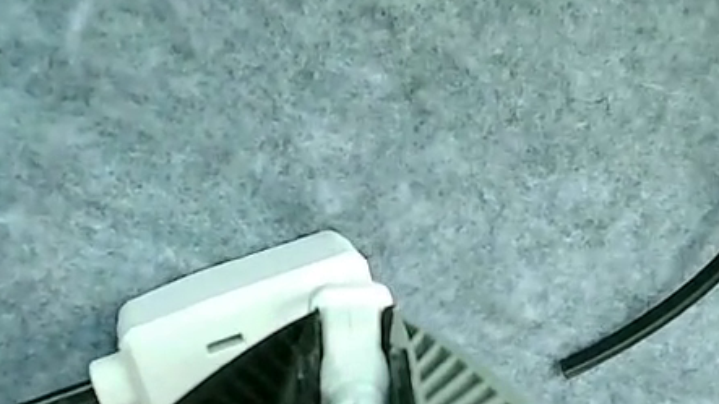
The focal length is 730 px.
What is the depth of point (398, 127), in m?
0.151
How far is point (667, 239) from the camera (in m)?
0.175
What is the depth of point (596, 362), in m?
0.178
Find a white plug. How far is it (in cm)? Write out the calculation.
Location: (185, 330)
Opposite edges: (95, 389), (339, 235)
Apparent span = √((339 - 95)² + (389 - 235)²) = 289 px
True span ≈ 5.5 cm
Depth = focal length × true span / apparent span = 730 × 5.5 / 289 = 13.9 cm
